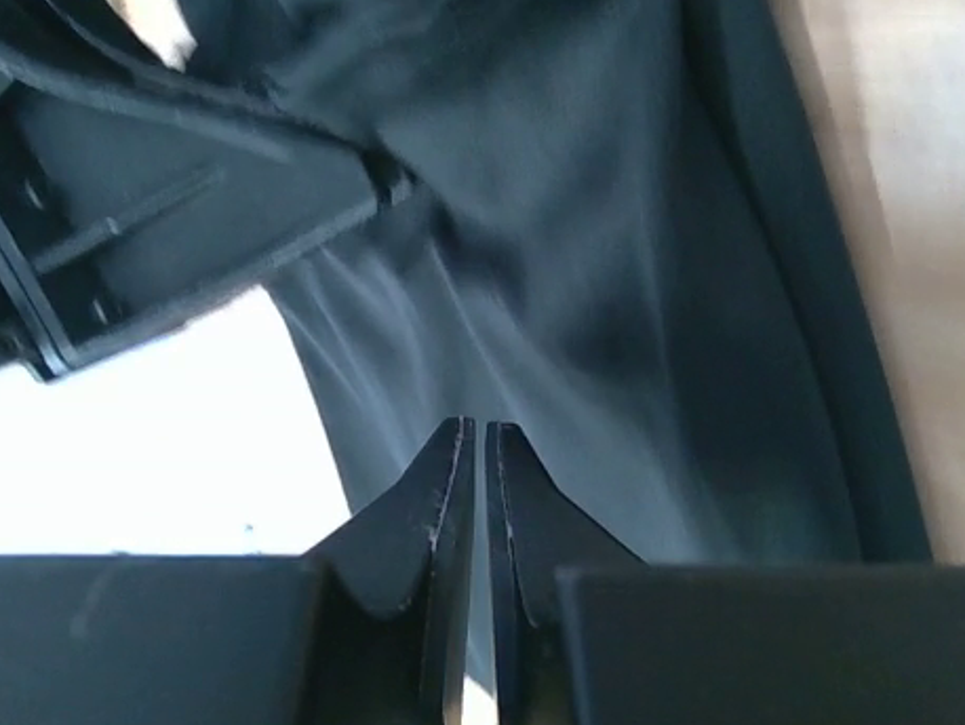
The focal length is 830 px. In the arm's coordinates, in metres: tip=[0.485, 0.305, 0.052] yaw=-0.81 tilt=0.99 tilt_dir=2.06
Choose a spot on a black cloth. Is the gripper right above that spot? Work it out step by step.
Black cloth: pixel (523, 13)
Spot straight below the gripper: (593, 379)
Error right in the picture: about -0.026 m
Error up in the picture: about 0.064 m
Picture right, in the arm's axes = (cos(yaw), sin(yaw)) = (cos(-0.81), sin(-0.81)) = (0.689, -0.724)
Picture up, in the arm's axes = (-sin(yaw), cos(yaw)) = (0.724, 0.689)
Move = error right * picture right + error up * picture up = -0.026 * (0.689, -0.724) + 0.064 * (0.724, 0.689) = (0.028, 0.063) m
New position = tip + move = (0.485, 0.305) + (0.028, 0.063) = (0.513, 0.368) m
Length of the move = sqrt(0.028^2 + 0.063^2) = 0.069 m
Lined up (within 0.02 m)? 0.069 >= 0.02, so no
